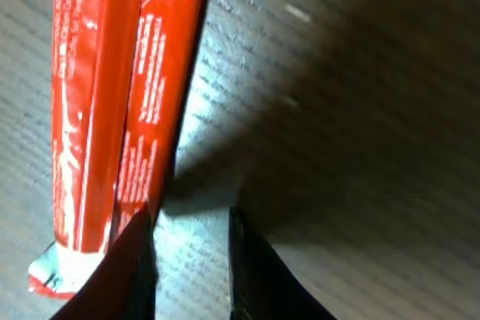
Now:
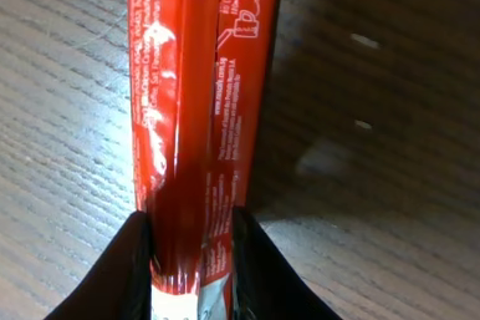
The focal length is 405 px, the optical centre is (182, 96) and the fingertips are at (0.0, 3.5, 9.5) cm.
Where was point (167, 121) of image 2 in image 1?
[85, 73]
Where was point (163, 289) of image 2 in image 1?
[72, 247]
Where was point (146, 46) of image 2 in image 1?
out of view
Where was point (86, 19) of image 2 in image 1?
out of view
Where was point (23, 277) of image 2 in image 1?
out of view
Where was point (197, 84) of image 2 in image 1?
[118, 36]
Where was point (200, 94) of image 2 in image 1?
[122, 47]
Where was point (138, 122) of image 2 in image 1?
[55, 72]
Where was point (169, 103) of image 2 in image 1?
[89, 54]
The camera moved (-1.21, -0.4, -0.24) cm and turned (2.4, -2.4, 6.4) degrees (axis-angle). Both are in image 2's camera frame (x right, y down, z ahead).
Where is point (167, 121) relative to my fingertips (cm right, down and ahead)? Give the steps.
Match in image 1: (85, 73)
Lens distortion: small
Corrected for the turn = (85, 73) rotated by (-2.4, 2.4, -6.4) degrees = (102, 100)
Shift in x = 102 − 167 = -65 px
Pixels from centre = 102 − 182 = -80 px
Depth = (focal length × move right − pixels from centre × move ahead) ÷ shift = (405 × (-1.21) − (-80) × (-0.24)) ÷ (-65) = (-490.05 − 19.2) ÷ (-65) = -509.25 ÷ (-65) = 7.8 cm
Right of the camera = (x − centre x) × depth ÷ focal length = (167 − 182) × 7.8 ÷ 405 = -0.3 cm
Down from the camera = (y − centre y) × depth ÷ focal length = (121 − 96) × 7.8 ÷ 405 = 0.5 cm
Offset = (right, down, depth) − fingertips = (-0.3, 0.5, 7.8) − (0.0, 3.5, 9.5) = (-0.3, -3.0, -1.7) cm
Between the fingers? no
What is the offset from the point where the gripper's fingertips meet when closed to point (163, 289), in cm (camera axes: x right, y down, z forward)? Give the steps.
Match in image 1: (72, 247)
Lens distortion: small
Corrected for the turn = (72, 247) rotated by (-2.4, 2.4, -6.4) degrees = (107, 276)
Shift in x = 107 − 163 = -56 px
Pixels from centre = 107 − 182 = -75 px
Depth = (focal length × move right − pixels from centre × move ahead) ÷ shift = (405 × (-1.21) − (-75) × (-0.24)) ÷ (-56) = (-490.05 − 18) ÷ (-56) = -508.05 ÷ (-56) = 9.1 cm
Right of the camera = (x − centre x) × depth ÷ focal length = (163 − 182) × 9.1 ÷ 405 = -0.4 cm
Down from the camera = (y − centre y) × depth ÷ focal length = (289 − 96) × 9.1 ÷ 405 = 4.3 cm
Offset = (right, down, depth) − fingertips = (-0.4, 4.3, 9.1) − (0.0, 3.5, 9.5) = (-0.4, 0.8, -0.4) cm
Between the fingers? yes
